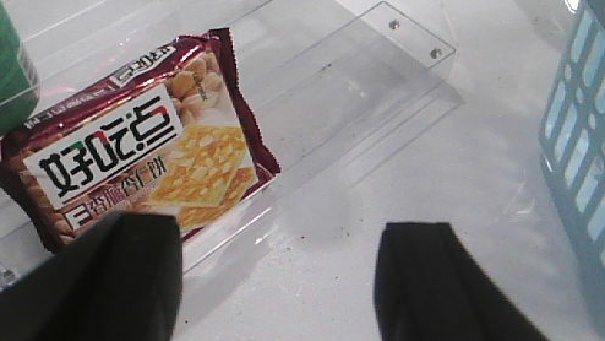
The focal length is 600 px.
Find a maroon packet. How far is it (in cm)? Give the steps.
Location: (162, 137)
Edge pixels: (32, 219), (245, 101)
Size in pixels = √((245 - 32)² + (219 - 101)²) = 244 px
Actual size ≈ 13.6 cm
Distance = focal length × actual size / size in pixels = 600 × 13.6 / 244 = 33.4 cm
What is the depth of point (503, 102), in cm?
46.7
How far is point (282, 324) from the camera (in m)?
0.37
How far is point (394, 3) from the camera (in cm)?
54.4
